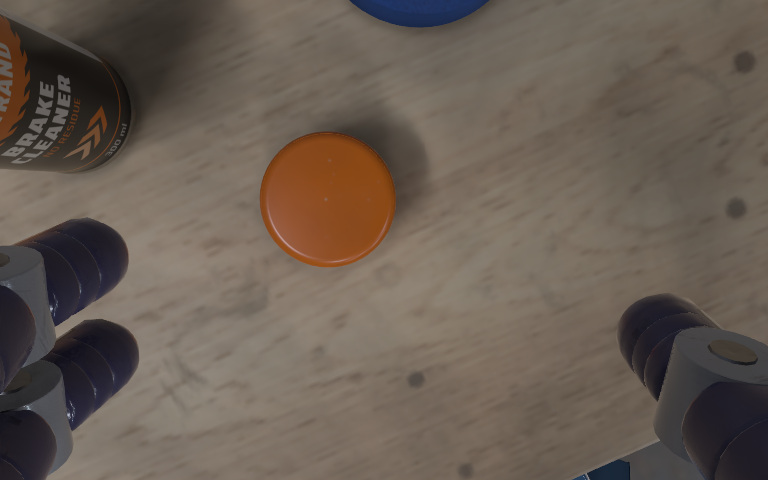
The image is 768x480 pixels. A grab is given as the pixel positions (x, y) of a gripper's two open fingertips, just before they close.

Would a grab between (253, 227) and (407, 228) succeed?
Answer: Yes

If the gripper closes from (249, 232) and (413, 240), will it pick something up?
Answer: Yes

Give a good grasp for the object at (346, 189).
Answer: [[304, 117], [356, 277]]

